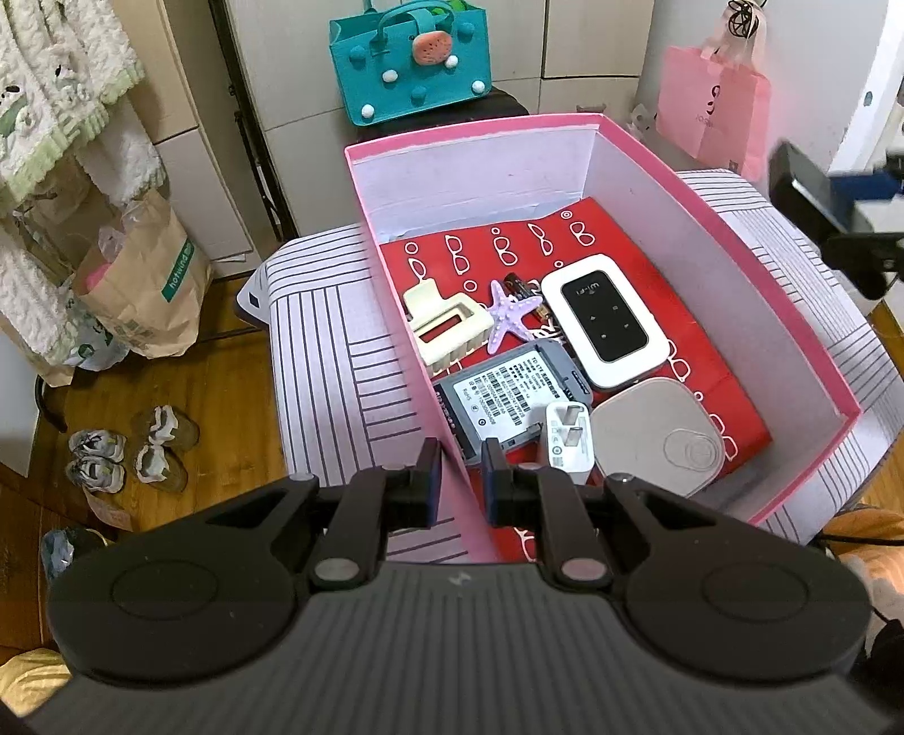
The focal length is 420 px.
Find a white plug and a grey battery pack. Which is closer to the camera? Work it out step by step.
White plug: at (568, 444), depth: about 20.3 cm
Grey battery pack: at (509, 399), depth: about 25.9 cm
Depths: 20.3 < 25.9
Closer to the camera: white plug
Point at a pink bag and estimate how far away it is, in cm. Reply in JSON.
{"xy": [715, 105], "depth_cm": 72.4}
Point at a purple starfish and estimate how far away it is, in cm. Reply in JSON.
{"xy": [512, 314], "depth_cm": 28.7}
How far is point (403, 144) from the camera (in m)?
0.268
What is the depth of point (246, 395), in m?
1.032
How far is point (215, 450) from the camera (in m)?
0.948
